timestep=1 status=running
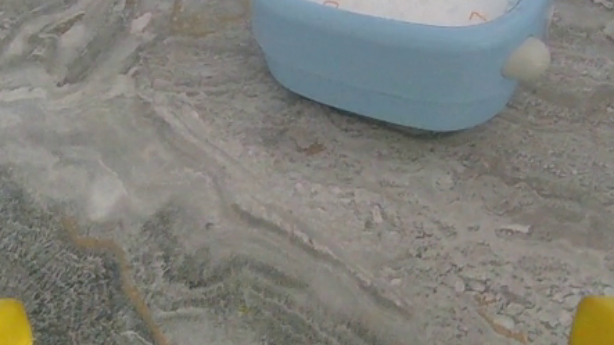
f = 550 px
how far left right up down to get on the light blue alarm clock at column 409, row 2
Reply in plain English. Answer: Adjust 3 centimeters to the right and 4 centimeters up.
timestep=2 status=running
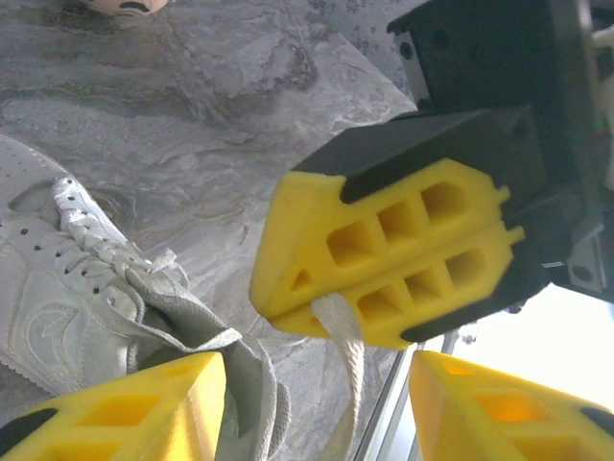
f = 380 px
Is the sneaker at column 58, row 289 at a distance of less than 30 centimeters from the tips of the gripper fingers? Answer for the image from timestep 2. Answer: Yes.
